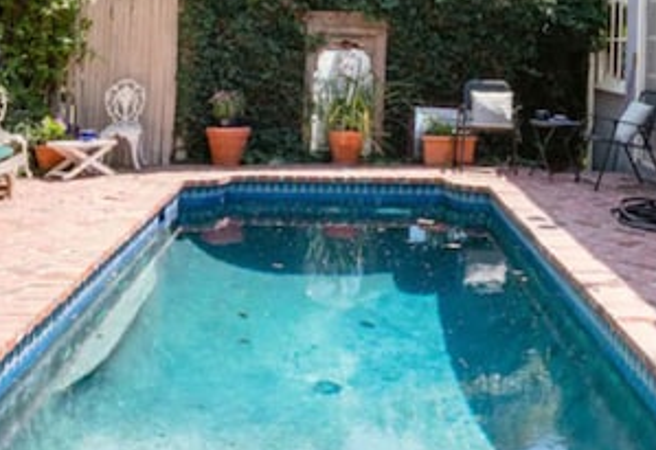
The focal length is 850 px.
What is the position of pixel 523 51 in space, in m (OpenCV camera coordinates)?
(2.35, -2.08, 9.99)

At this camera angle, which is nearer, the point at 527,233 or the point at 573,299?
the point at 573,299

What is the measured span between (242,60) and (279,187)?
1.87 meters

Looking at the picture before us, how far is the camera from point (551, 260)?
554 centimetres

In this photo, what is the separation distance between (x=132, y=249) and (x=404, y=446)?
11.0 feet

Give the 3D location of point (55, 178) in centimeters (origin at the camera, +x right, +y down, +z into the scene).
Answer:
(-261, -45, 813)

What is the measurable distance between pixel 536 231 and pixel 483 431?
2.81 metres

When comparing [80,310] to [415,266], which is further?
[415,266]

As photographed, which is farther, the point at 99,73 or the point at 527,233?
the point at 99,73

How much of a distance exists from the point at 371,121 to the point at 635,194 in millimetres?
3226

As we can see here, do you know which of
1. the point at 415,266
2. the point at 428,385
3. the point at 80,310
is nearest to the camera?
the point at 428,385

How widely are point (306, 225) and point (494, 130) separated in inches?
116

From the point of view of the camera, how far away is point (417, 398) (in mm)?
3942

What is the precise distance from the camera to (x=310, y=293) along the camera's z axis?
18.3 ft

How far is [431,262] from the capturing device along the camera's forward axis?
21.0 ft

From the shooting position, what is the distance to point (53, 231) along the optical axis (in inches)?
232

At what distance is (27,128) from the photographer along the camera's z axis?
27.7 ft

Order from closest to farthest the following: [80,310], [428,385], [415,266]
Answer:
1. [428,385]
2. [80,310]
3. [415,266]

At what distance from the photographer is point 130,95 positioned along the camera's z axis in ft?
30.4

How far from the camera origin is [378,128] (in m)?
9.93

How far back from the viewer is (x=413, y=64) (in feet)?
32.4

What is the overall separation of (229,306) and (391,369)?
4.42 feet

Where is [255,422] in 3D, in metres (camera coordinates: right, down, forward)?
(-0.30, 0.82, 3.65)
